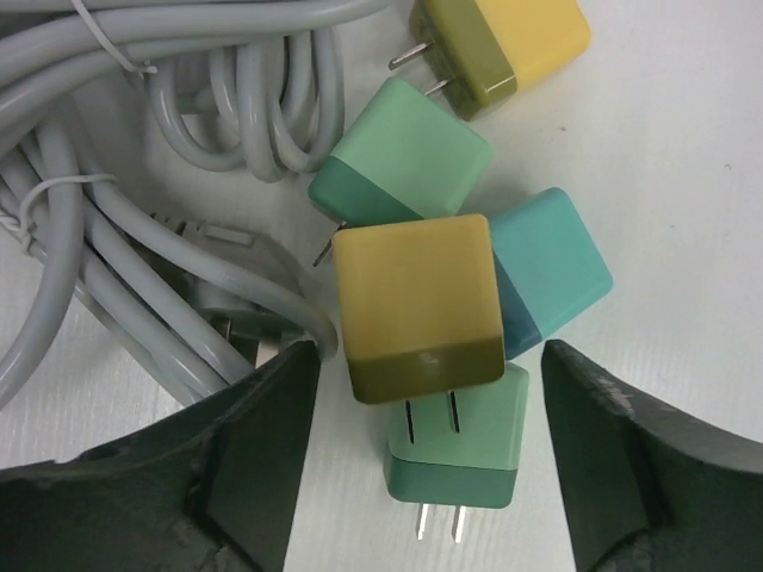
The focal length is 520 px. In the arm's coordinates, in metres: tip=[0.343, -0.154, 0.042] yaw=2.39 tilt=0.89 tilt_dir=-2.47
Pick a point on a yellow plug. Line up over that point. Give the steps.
Yellow plug: pixel (496, 44)
Spot straight below the gripper: (429, 352)
Offset right in the picture ≈ 0.021 m
Offset up in the picture ≈ 0.091 m
Picture right, in the arm's axes = (cos(yaw), sin(yaw)) = (cos(2.39), sin(2.39)) = (-0.731, 0.683)
Picture up, in the arm's axes = (-sin(yaw), cos(yaw)) = (-0.683, -0.731)
Move = offset right · picture right + offset up · picture up = 0.021 · (-0.731, 0.683) + 0.091 · (-0.683, -0.731) = (-0.078, -0.052) m
Goal = tip + move = (0.343, -0.154) + (-0.078, -0.052) = (0.265, -0.206) m
Length of the move = √((-0.078)² + (-0.052)²) = 0.094 m
Lined up to begin with (within 0.02 m)? 0.094 ≥ 0.02, so no
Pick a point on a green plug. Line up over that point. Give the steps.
Green plug: pixel (458, 428)
Spot straight below the gripper: (429, 352)
Offset right in the picture ≈ 0.009 m
Offset up in the picture ≈ -0.024 m
Picture right, in the arm's axes = (cos(yaw), sin(yaw)) = (cos(2.39), sin(2.39)) = (-0.731, 0.683)
Picture up, in the arm's axes = (-sin(yaw), cos(yaw)) = (-0.683, -0.731)
Move = offset right · picture right + offset up · picture up = 0.009 · (-0.731, 0.683) + (-0.024) · (-0.683, -0.731) = (0.010, 0.024) m
Goal = tip + move = (0.343, -0.154) + (0.010, 0.024) = (0.353, -0.130) m
Length of the move = √(0.010² + 0.024²) = 0.026 m
Lined up to begin with (within 0.02 m)? 0.026 ≥ 0.02, so no
